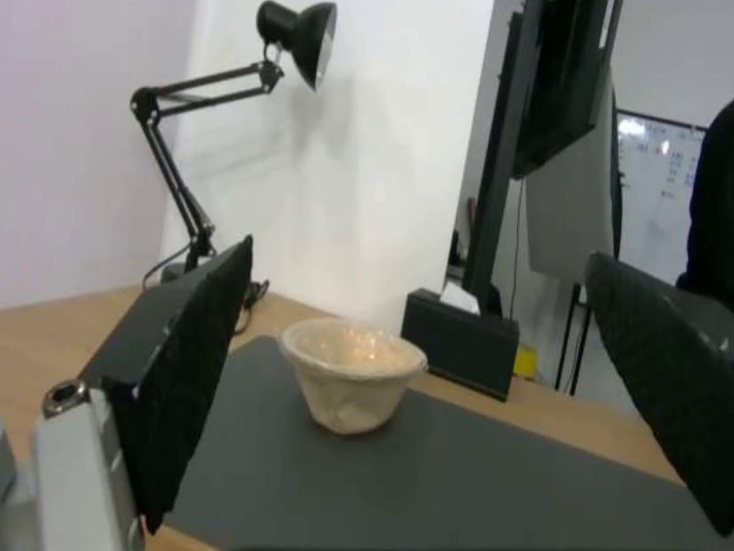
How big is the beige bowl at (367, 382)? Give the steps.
Real span ≈ 14.1 cm
Endpoints: (338, 319), (385, 421)
Span in pixels = sqrt((385 - 338)^2 + (421 - 319)^2) = 112 px
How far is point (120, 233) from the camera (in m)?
0.949
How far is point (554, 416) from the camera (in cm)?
74.5
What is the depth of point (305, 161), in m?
0.986
